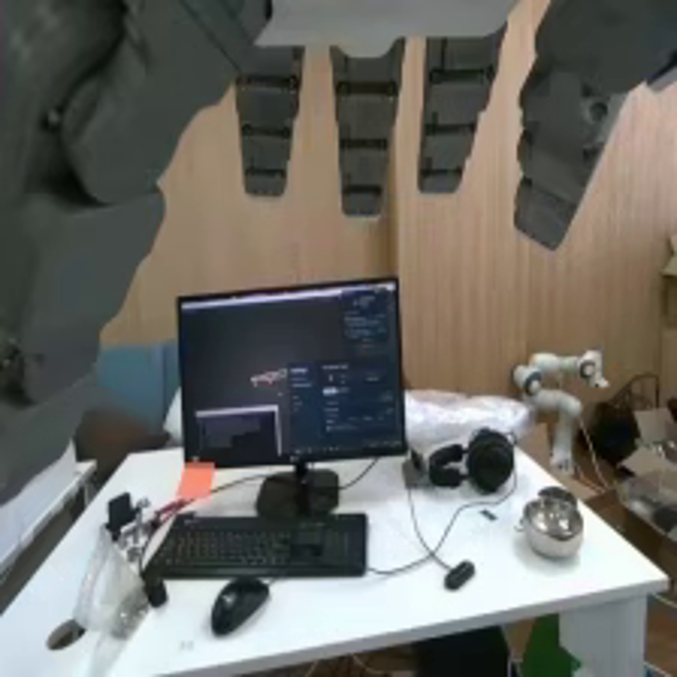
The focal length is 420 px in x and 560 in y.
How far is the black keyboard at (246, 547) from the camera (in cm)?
88.8
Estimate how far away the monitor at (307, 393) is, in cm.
103.2
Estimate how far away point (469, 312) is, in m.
2.662
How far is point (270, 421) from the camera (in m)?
1.012
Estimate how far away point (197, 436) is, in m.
1.015
